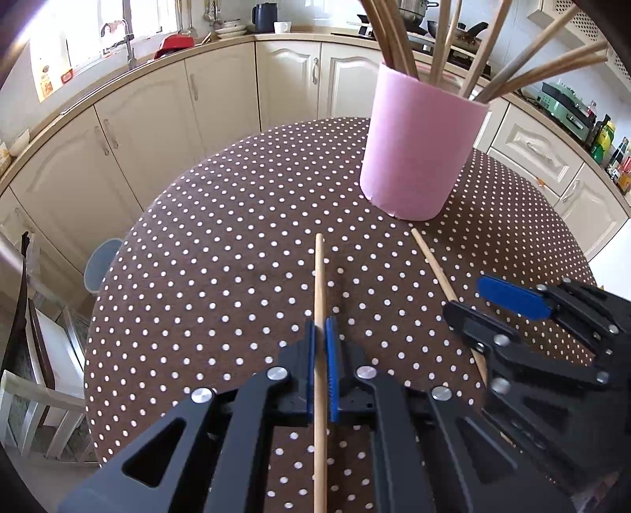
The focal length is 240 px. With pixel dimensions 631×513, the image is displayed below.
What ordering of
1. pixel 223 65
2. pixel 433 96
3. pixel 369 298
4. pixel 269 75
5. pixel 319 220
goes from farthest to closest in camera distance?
pixel 269 75
pixel 223 65
pixel 319 220
pixel 369 298
pixel 433 96

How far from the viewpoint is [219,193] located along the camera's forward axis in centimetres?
19.3

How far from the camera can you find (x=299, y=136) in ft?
0.825

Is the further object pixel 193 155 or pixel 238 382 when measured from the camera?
pixel 193 155

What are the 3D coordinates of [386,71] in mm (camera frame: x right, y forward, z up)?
(41, 108, 117)

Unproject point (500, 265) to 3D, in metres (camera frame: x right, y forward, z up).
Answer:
(0.160, 0.170, -0.001)

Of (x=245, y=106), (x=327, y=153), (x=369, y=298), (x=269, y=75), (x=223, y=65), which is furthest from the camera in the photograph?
(x=245, y=106)

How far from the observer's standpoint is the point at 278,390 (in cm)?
7.3

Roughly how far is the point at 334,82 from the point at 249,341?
1.132 m

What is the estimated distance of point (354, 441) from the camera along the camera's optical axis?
103 mm

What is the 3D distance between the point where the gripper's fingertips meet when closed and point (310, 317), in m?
0.011

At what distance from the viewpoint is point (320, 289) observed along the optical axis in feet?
0.463

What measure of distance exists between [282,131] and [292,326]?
22.8cm

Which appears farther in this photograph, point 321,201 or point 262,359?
point 321,201

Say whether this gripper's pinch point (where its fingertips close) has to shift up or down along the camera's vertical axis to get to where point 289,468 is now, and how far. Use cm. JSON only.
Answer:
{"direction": "down", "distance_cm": 7.1}

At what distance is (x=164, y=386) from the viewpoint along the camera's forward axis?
0.109m

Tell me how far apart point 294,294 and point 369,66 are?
3.381 ft

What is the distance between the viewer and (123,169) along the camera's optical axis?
66.5cm

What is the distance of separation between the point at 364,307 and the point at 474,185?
0.690 ft

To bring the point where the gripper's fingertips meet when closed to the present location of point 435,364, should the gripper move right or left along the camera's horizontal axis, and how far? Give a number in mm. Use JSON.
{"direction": "right", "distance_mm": 72}

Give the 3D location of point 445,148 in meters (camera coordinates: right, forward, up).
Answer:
(0.077, 0.121, 0.070)

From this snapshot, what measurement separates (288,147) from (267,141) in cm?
2.9

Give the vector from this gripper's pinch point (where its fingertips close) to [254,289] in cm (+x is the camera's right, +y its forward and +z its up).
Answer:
(-3.9, 1.7, 2.0)

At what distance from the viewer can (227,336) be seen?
0.426 feet

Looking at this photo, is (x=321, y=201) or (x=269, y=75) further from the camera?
(x=269, y=75)

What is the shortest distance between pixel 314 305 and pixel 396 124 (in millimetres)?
121

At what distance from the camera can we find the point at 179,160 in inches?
35.95
